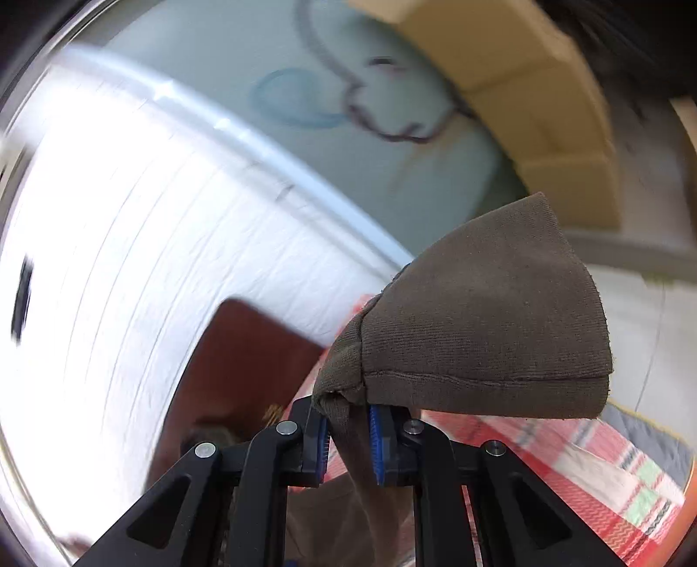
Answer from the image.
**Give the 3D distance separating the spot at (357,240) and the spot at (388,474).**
552 mm

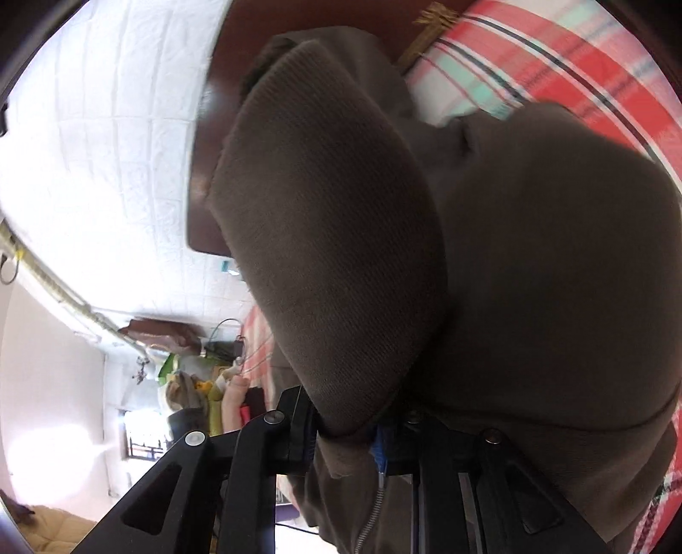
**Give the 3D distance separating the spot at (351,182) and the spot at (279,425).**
77 mm

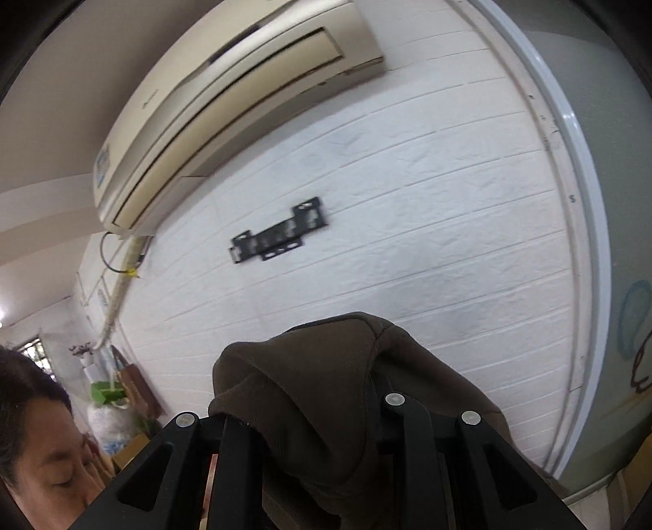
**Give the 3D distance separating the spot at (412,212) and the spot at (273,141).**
323 mm

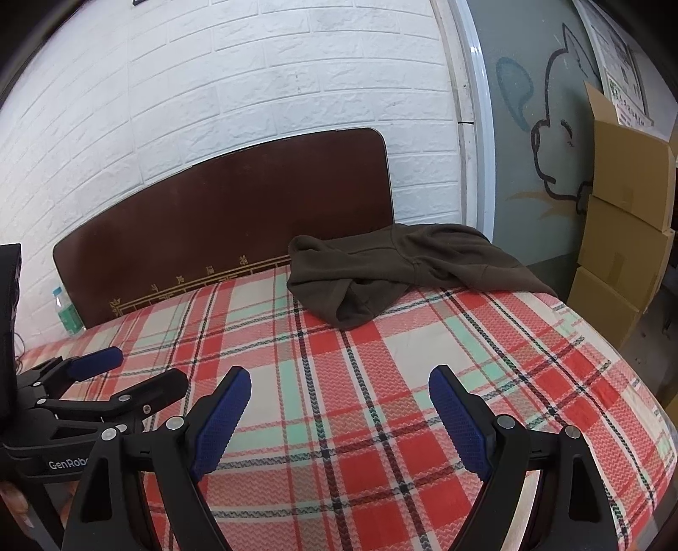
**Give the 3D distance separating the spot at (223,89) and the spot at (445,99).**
477 mm

